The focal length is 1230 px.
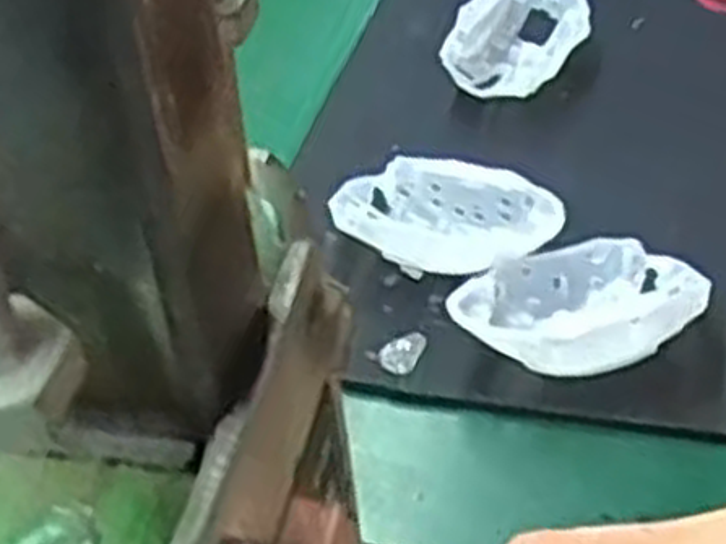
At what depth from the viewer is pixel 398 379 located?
0.543 meters

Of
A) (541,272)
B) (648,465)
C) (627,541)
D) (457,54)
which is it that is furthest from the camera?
(457,54)

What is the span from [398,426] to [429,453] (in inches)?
0.81

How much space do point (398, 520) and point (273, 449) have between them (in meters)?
0.358

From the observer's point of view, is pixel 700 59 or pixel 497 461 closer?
pixel 497 461

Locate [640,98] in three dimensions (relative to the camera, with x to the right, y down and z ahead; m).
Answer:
(0.165, -0.103, 0.712)

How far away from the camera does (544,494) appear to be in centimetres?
50.2

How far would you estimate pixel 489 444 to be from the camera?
1.710 feet

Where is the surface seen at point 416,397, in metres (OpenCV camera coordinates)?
(0.024, 0.055, 0.538)

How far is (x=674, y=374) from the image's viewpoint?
20.69 inches

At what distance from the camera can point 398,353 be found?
0.548 meters

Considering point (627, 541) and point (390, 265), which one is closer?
point (627, 541)

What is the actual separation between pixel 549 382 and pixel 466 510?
69 mm

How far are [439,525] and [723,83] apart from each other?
37.3 centimetres

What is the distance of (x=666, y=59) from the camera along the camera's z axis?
74.5 cm

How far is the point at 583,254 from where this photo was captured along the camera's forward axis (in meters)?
0.563

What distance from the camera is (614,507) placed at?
0.495 m

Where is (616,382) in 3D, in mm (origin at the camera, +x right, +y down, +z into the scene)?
(109, 47, 522)

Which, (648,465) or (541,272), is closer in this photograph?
(648,465)

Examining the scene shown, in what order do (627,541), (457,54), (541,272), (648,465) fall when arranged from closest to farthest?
(627,541), (648,465), (541,272), (457,54)

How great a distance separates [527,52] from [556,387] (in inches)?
10.56

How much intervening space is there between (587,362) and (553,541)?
263mm

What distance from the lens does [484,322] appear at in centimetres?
52.3
